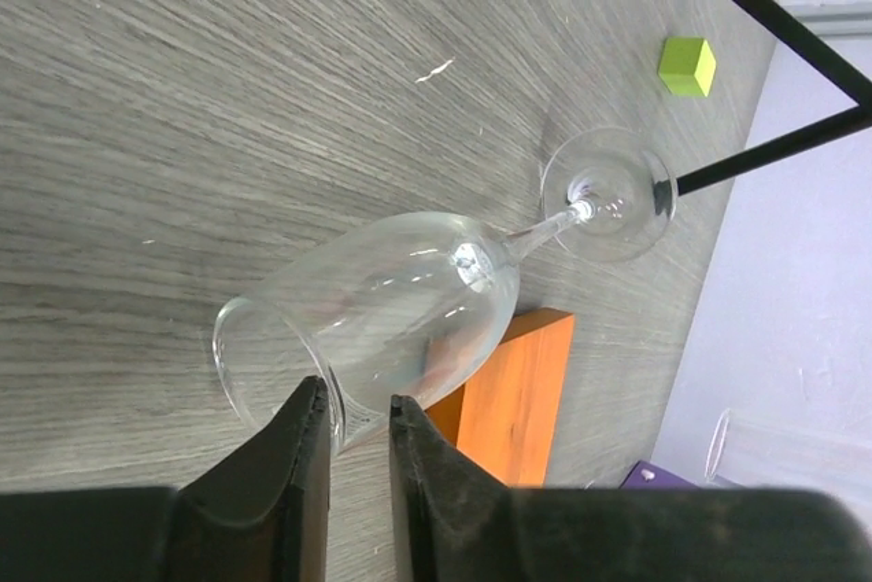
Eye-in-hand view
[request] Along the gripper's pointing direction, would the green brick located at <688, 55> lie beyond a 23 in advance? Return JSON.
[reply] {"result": false}
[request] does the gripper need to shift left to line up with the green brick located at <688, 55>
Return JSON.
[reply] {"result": false}
